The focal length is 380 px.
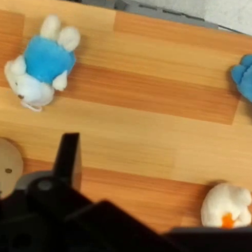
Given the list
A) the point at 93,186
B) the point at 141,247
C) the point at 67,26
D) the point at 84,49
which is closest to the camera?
the point at 141,247

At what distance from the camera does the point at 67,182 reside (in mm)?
122

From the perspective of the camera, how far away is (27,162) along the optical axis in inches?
13.09

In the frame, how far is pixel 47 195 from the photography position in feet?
0.36

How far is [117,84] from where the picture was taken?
12.29 inches

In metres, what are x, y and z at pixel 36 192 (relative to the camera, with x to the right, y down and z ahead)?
(-0.026, 0.019, 0.111)

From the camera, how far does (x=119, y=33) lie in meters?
0.30

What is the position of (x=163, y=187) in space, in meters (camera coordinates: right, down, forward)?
(0.034, 0.056, 0.349)

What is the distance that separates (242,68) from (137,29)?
0.09m

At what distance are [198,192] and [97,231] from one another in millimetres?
278

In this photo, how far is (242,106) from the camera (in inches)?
12.83

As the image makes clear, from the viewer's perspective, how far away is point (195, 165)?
0.34 m

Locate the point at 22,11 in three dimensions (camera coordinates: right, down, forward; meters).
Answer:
(-0.081, -0.089, 0.288)

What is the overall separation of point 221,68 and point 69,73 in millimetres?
126

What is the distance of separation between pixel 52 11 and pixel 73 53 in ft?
0.13

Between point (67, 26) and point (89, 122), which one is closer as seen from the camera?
point (67, 26)

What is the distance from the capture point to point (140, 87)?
1.030ft

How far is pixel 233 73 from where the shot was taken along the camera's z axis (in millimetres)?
311

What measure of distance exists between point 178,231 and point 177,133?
23.4cm

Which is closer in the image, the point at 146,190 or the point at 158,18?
the point at 158,18

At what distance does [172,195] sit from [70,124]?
116 millimetres

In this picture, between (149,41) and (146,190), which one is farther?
(146,190)

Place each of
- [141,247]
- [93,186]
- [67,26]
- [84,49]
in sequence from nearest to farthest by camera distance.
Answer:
[141,247], [67,26], [84,49], [93,186]
